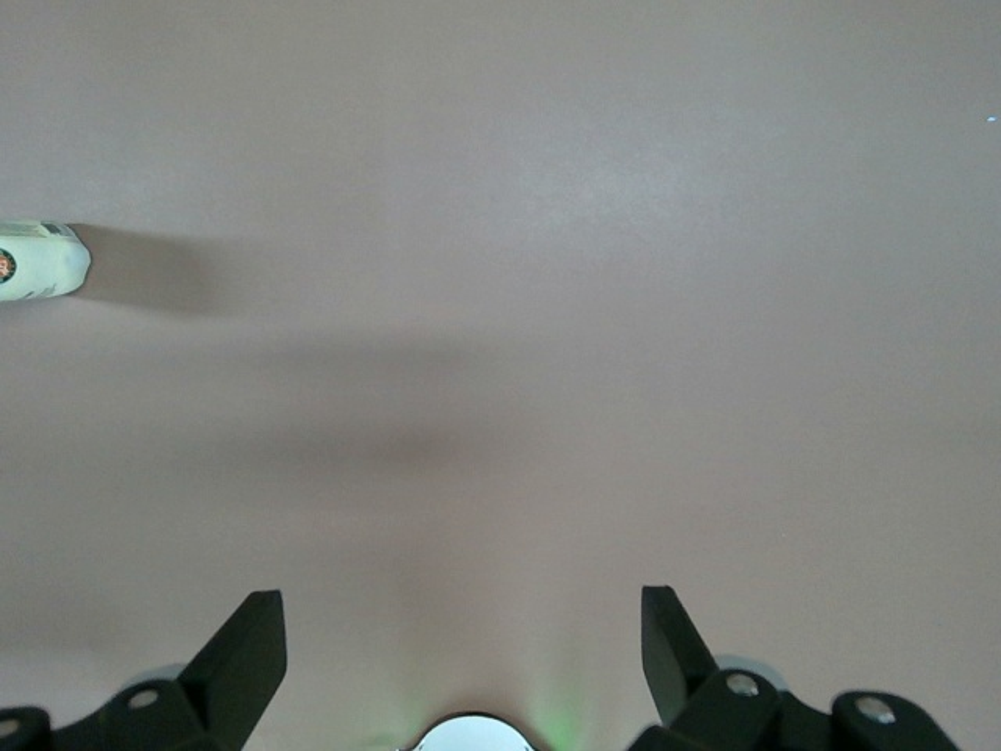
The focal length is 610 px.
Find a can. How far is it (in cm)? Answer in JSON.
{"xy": [41, 262], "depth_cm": 54.2}
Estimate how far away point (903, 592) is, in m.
0.684
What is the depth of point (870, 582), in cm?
68.1
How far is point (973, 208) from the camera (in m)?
0.593
